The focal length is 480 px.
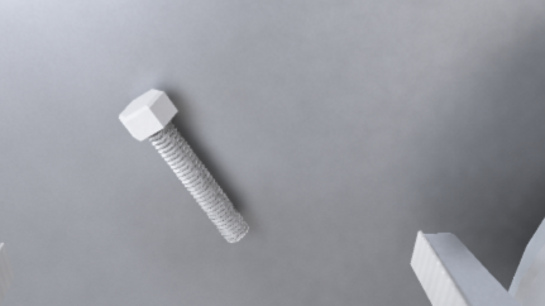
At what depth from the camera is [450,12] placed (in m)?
0.123

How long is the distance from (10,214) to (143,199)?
0.042 metres

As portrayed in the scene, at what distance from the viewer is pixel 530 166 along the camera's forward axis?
147 mm

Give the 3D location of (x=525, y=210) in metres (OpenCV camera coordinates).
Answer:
(0.077, 0.018, 0.155)

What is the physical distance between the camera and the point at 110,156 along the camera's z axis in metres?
0.134

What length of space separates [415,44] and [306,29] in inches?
1.11

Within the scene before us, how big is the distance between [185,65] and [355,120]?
4.9 cm

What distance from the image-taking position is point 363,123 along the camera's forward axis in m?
0.136

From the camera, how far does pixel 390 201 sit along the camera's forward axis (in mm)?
150

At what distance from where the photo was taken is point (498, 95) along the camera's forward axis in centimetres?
13.5

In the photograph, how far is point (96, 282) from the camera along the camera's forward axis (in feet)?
0.513

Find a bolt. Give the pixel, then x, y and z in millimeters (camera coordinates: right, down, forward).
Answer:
(157, 127), at (-29, -6, 117)

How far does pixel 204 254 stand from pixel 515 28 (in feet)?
0.355

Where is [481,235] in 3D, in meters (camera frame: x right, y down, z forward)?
(0.065, 0.026, 0.159)

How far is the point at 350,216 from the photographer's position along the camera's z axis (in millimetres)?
151
